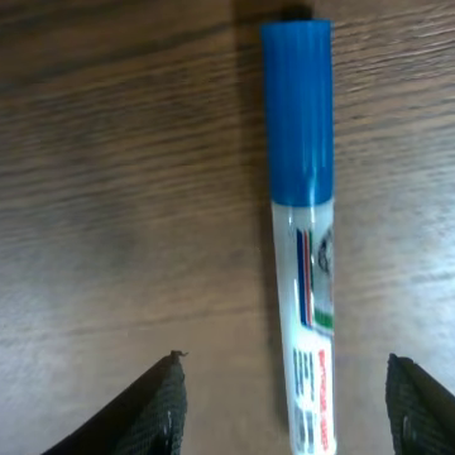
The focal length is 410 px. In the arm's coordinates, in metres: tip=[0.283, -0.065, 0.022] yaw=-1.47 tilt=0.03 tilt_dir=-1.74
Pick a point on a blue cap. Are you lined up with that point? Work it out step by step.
Blue cap: at (298, 114)
Spot straight below the gripper: (285, 319)
Error right in the image ≈ 0.004 m
Error up in the image ≈ 0.056 m
Image right, in the arm's axes = (cos(yaw), sin(yaw)) = (cos(-1.47), sin(-1.47)) = (0.101, -0.995)
Image up, in the arm's axes = (-sin(yaw), cos(yaw)) = (0.995, 0.101)
Move = error right · image right + error up · image up = 0.004 · (0.101, -0.995) + 0.056 · (0.995, 0.101) = (0.056, 0.002) m
Goal = tip + move = (0.283, -0.065) + (0.056, 0.002) = (0.339, -0.063) m
Distance to move = √(0.056² + 0.002²) = 0.056 m
Lined up (within 0.02 m)? 0.056 ≥ 0.02, so no
